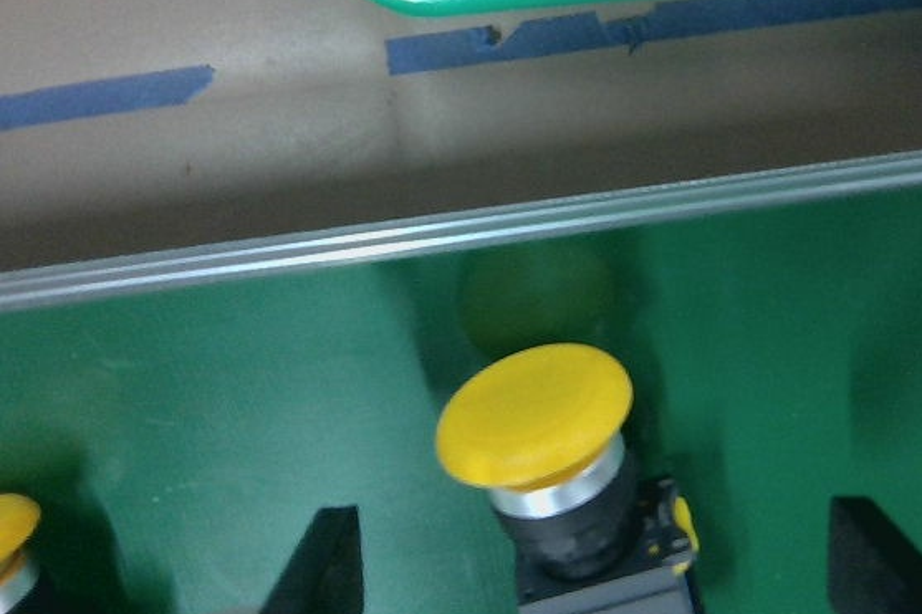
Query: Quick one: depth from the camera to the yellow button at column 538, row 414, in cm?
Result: 15.2 centimetres.
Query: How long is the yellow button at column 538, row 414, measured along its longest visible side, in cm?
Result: 4.1 centimetres.
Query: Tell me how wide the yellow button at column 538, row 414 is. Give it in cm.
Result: 2.7 centimetres.
